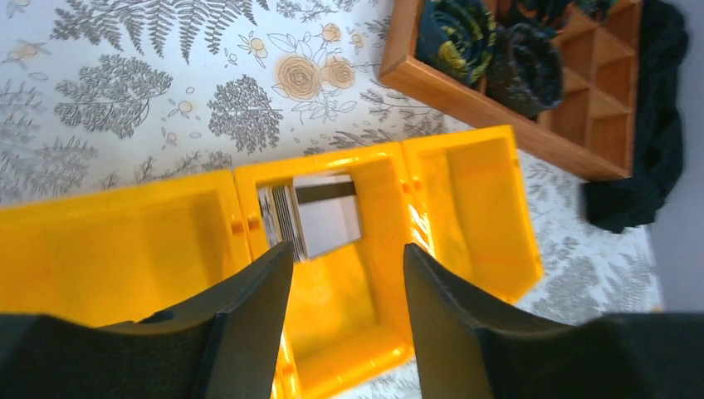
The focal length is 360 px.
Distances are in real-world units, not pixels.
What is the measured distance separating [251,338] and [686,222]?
0.731 metres

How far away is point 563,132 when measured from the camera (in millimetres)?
439

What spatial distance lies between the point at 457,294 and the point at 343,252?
0.230m

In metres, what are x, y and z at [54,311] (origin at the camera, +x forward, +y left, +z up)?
(0.217, 0.184, -0.066)

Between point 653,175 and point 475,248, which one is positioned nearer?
point 475,248

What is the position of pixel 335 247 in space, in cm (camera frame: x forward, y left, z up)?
(27.1, 1.4, -3.3)

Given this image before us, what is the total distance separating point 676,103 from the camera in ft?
1.638

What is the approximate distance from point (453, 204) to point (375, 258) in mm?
119

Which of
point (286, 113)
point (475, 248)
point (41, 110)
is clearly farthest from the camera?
point (475, 248)

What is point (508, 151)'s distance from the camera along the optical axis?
0.313m

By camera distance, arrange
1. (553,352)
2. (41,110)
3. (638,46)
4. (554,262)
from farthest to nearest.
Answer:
1. (638,46)
2. (554,262)
3. (41,110)
4. (553,352)

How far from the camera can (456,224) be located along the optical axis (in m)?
0.377

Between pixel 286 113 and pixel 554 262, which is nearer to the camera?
pixel 286 113

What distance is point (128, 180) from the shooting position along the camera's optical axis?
0.819ft

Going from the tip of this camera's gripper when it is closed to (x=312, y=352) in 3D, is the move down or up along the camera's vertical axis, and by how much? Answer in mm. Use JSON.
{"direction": "down", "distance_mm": 105}

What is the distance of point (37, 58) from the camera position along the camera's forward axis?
234 millimetres

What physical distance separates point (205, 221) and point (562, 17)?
41.0cm

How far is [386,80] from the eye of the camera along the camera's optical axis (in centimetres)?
34.5

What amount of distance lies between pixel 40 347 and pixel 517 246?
342mm

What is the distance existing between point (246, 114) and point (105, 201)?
140 millimetres

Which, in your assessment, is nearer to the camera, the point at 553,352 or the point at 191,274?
the point at 553,352

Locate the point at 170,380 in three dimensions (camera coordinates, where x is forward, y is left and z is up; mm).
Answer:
(53, 28, -27)

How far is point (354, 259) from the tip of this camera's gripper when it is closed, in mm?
174

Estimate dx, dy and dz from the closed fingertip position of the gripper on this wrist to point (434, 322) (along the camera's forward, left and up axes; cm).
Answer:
(-5.8, -2.3, -1.2)

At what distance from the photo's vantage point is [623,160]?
17.72 inches

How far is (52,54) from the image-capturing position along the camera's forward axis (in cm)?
23.7

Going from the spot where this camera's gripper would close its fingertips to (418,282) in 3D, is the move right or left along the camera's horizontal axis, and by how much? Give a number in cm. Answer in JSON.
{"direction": "right", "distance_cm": 2.2}
